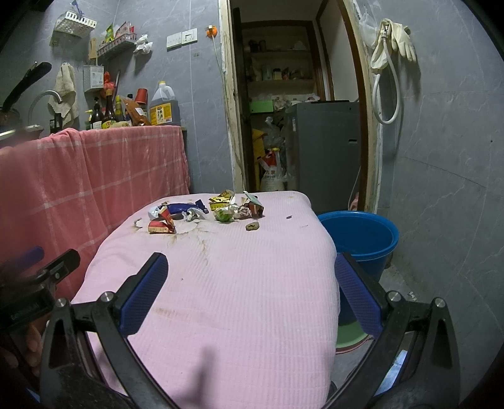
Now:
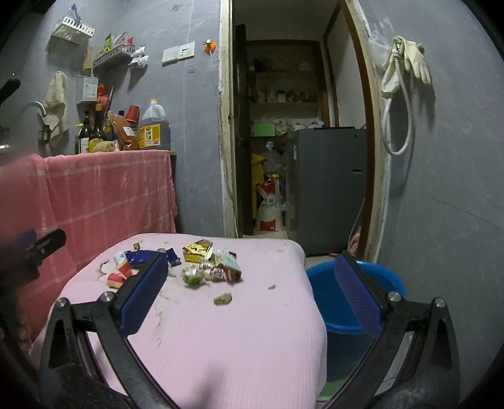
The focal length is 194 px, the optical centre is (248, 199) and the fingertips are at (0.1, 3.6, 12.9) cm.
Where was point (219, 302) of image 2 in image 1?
[250, 228]
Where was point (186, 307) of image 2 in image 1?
[224, 235]
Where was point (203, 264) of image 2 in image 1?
[231, 206]
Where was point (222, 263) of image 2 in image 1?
[248, 201]
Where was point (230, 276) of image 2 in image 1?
[256, 211]
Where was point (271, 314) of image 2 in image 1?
[292, 232]
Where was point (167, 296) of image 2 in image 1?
[206, 230]
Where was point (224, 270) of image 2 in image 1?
[249, 208]
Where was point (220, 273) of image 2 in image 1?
[246, 211]
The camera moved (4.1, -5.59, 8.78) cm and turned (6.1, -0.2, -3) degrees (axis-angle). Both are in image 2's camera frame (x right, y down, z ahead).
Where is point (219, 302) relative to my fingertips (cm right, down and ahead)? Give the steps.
In image 1: (250, 228)
Lens distortion: too large to triangulate
Depth ≈ 23.8 cm
Right of the camera ≈ -3.9 cm
Down from the camera ≈ 14.2 cm
From the fingertips = (right, down, depth) − fingertips = (-3.9, 14.2, 23.8) − (0.1, 3.6, 12.9) = (-4.0, 10.6, 10.9) cm
Would closing now pinch that exact spot? no
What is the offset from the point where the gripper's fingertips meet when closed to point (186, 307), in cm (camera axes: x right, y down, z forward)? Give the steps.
In image 1: (224, 235)
Lens distortion: too large to triangulate
Depth ≈ 22.6 cm
Right of the camera ≈ -8.4 cm
Down from the camera ≈ 14.8 cm
From the fingertips = (right, down, depth) − fingertips = (-8.4, 14.8, 22.6) − (0.1, 3.6, 12.9) = (-8.5, 11.2, 9.7) cm
Would closing now pinch that exact spot? no
